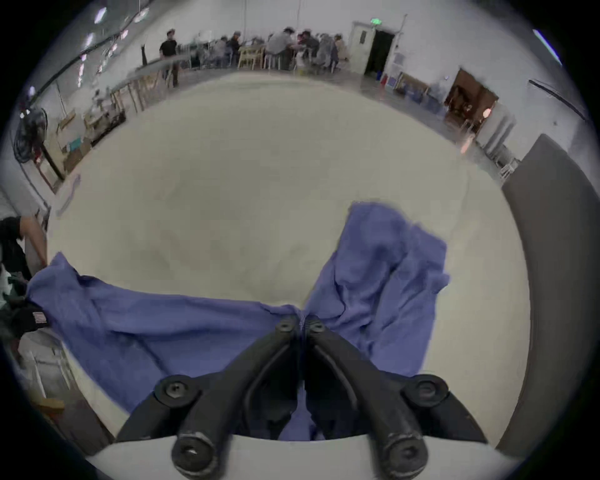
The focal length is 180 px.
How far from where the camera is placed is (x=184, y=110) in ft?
1.459

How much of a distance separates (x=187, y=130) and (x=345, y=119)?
1.521 ft

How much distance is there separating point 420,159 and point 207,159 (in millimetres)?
549

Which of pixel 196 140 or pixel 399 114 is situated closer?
pixel 196 140

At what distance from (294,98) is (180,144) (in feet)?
1.409

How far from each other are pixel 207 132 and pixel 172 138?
0.111 meters

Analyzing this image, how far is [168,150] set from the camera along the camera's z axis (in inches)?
12.65

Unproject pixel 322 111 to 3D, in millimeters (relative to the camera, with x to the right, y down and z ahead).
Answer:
(72, -407, 464)

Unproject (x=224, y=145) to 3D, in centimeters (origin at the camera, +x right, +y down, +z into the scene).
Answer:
(-16.6, -20.8, 33.1)

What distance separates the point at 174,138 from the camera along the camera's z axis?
0.348 meters

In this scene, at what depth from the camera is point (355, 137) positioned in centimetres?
39.4

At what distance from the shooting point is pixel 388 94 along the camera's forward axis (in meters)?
3.142

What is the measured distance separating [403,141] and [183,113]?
75.2 cm

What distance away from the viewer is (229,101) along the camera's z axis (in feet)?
1.553

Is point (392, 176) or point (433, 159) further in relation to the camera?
point (433, 159)

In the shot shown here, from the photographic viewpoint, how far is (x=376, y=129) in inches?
17.63

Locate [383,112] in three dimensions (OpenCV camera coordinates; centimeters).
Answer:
(35.4, -53.7, 56.8)

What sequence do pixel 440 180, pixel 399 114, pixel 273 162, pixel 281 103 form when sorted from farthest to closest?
pixel 399 114 → pixel 281 103 → pixel 440 180 → pixel 273 162

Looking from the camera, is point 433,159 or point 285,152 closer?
point 285,152

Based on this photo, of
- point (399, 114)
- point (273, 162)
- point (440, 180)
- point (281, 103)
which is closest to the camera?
point (273, 162)

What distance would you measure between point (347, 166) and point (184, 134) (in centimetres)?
42.7

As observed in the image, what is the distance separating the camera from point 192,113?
42.6 centimetres

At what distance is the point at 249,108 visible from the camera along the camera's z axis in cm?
43.5
